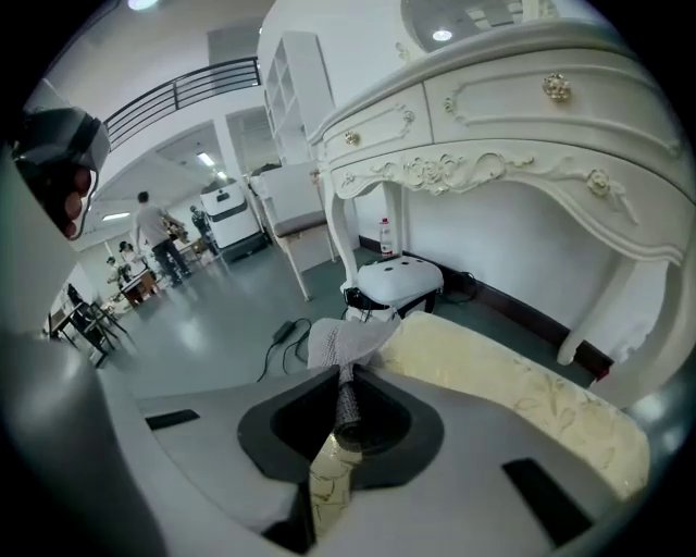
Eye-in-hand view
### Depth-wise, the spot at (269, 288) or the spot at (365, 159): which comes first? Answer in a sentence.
The nearer one is the spot at (365, 159).

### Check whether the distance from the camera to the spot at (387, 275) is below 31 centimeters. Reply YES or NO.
NO

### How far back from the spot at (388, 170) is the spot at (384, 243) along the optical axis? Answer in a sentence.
My estimate is 66.4 centimeters.

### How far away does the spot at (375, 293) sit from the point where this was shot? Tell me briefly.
About 54.2 centimeters from the camera.

